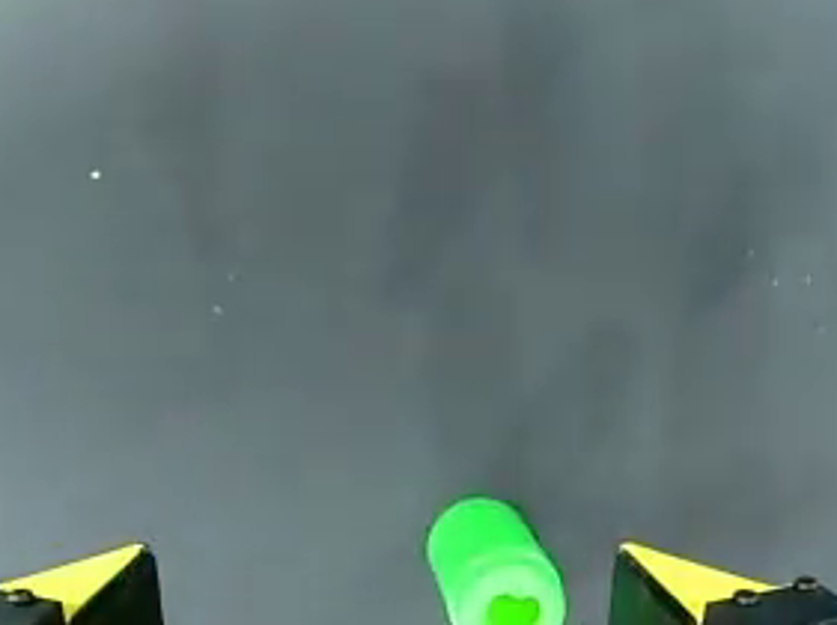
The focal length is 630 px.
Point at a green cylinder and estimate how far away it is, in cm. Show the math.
Position in the image: (495, 581)
Endpoints: (444, 604), (546, 553)
Span in the image = √((546 − 444)² + (604 − 553)²) = 114 px
Physical span ≈ 2.2 cm
Depth = focal length × physical span / span in the image = 630 × 2.2 / 114 = 12.2 cm
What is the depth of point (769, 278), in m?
0.17
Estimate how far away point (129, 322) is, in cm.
16.8
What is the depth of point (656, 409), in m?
0.17
